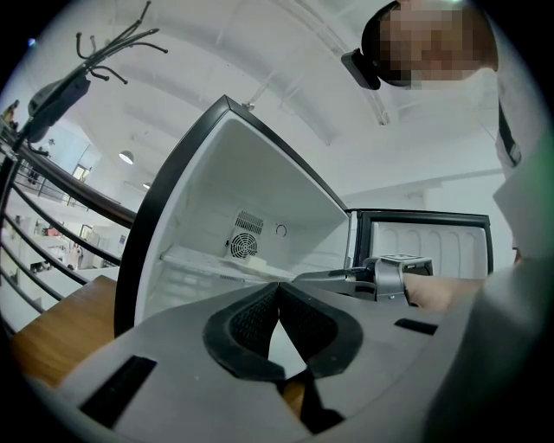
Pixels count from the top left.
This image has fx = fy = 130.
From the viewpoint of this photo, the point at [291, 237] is 0.502m away.
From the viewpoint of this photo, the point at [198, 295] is 0.290m away.
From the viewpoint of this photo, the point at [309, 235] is 0.450m away.
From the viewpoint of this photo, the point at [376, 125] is 2.293m away.
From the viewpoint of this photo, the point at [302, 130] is 3.093m away.
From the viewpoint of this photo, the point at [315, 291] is 0.087m away.
